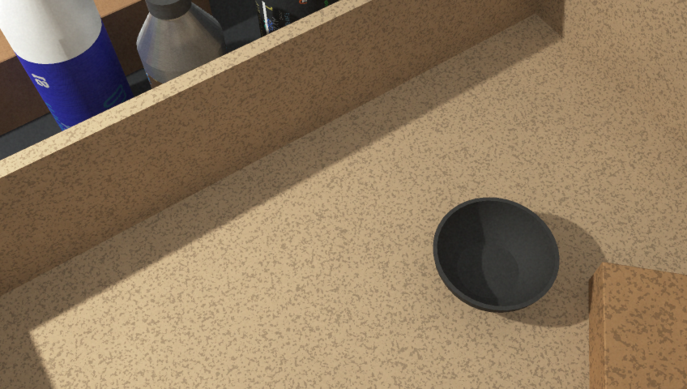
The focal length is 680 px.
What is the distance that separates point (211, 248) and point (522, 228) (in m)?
0.236

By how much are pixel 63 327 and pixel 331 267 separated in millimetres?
198

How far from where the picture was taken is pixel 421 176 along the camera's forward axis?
55.2 cm

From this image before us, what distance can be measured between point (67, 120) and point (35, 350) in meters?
0.173

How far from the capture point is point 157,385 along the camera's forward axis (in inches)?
18.33

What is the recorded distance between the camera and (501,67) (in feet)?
2.008

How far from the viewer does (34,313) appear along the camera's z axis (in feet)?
1.617

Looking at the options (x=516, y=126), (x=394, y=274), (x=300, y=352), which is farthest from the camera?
(x=516, y=126)

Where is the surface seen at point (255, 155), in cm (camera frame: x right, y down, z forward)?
(-7.2, -3.2, 55.4)

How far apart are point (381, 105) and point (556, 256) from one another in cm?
20.3

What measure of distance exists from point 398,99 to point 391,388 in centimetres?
25.3

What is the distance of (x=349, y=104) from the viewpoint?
579 millimetres

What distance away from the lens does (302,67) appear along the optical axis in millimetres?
504

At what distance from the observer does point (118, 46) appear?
58.3 cm

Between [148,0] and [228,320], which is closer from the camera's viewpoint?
[148,0]

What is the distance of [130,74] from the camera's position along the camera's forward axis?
0.614 m

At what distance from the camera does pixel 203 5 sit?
605 mm

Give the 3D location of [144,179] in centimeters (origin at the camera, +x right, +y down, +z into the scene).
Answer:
(-14.5, -1.1, 49.5)

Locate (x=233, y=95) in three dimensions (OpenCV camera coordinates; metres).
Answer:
(-0.078, -0.071, 0.482)

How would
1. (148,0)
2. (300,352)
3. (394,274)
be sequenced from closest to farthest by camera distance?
(148,0)
(300,352)
(394,274)

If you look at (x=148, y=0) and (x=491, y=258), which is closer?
(x=148, y=0)

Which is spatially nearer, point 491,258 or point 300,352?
point 300,352

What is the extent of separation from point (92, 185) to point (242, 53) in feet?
0.452
